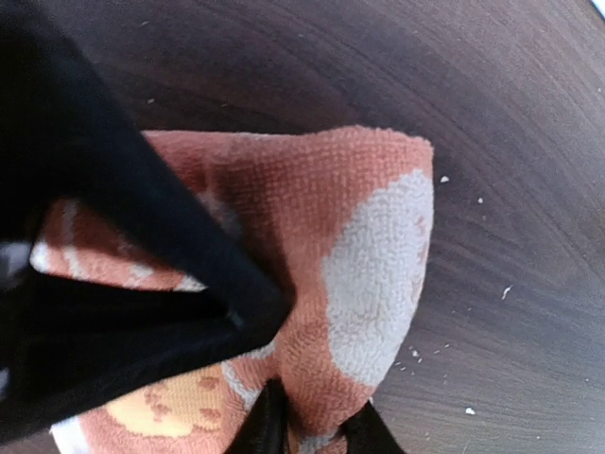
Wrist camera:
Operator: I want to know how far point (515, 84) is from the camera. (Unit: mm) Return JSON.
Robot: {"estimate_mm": 127}
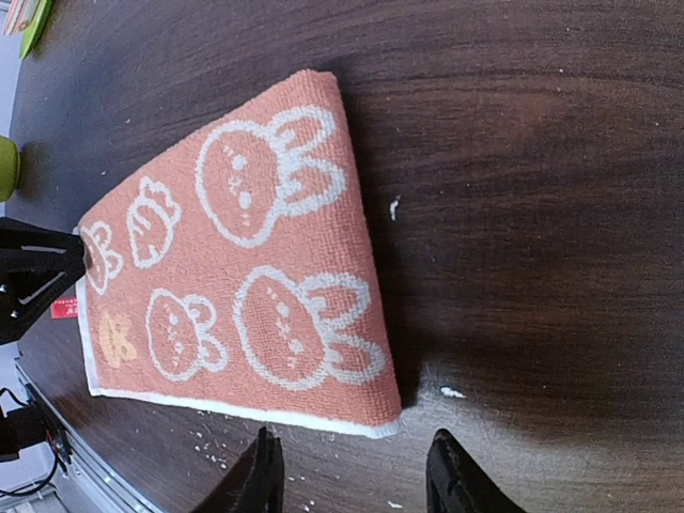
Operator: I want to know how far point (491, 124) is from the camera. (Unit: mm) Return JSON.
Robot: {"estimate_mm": 107}
